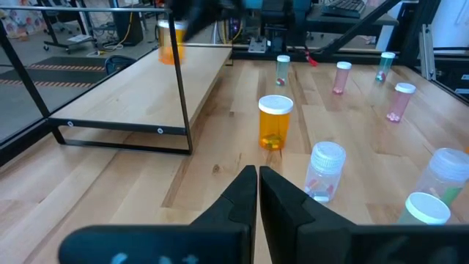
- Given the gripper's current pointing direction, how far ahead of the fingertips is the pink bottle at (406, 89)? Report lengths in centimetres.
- 26.6 cm
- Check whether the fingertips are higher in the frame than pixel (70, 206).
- yes
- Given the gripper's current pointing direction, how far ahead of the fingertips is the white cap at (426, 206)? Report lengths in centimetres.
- 5.3 cm
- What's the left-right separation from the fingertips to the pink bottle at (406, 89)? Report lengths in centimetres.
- right 24.8 cm
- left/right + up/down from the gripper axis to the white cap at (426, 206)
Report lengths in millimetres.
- right 134 mm / down 57 mm
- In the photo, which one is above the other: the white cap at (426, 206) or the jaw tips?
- the jaw tips
